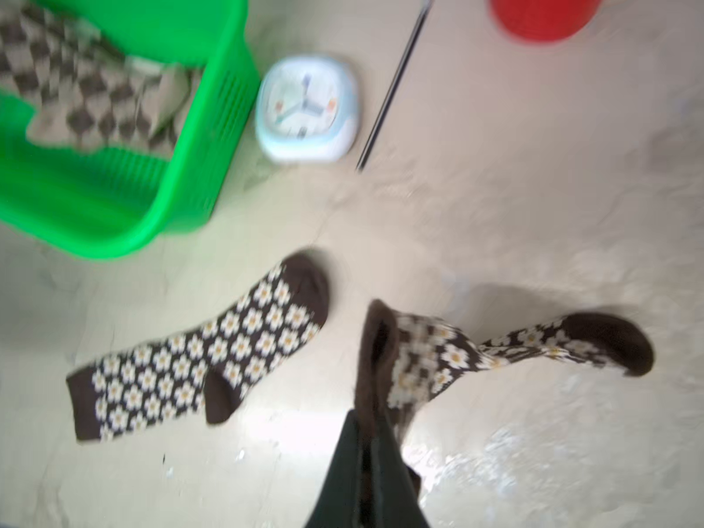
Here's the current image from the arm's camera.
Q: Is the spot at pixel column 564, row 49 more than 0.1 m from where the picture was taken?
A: yep
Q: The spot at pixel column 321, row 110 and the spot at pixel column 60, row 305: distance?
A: About 0.369 m.
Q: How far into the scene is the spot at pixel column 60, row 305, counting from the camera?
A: Maybe 0.364 m.
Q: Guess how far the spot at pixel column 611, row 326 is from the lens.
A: Roughly 0.247 m.
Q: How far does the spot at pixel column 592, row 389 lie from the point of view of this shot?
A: It's 0.251 m away.
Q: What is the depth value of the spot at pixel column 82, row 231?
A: About 0.256 m from the camera.
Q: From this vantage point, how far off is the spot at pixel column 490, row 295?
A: 0.273 m.
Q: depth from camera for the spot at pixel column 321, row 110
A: Maybe 0.291 m.
